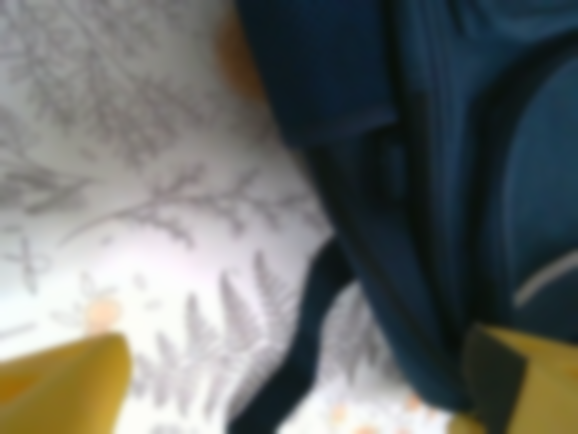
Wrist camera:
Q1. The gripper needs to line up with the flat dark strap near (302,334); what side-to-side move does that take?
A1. 0.004 m to the right

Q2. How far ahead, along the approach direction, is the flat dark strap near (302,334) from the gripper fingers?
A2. 0.075 m

